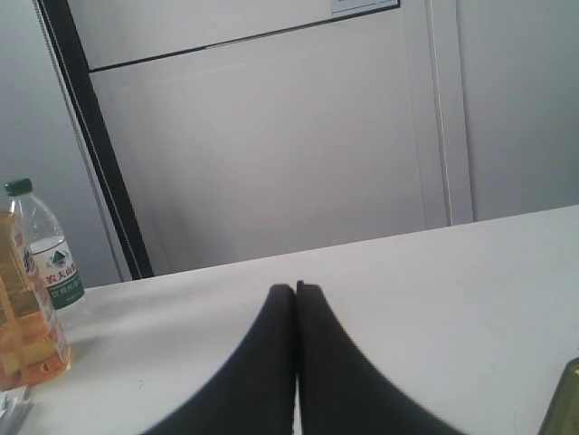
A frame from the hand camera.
1. Need depth of the spot at pixel (457,255) from the camera. (in centimeters)
61.8 centimetres
2. is the spot at pixel (139,200) nearer to camera compared to the spot at pixel (409,19)
no
3. How far apart, point to point, are the spot at pixel (541,391) and the spot at pixel (409,19)? (in centimeters)
93.6 centimetres
4. the camera and the spot at pixel (287,172) more than 200 centimetres apart?
no
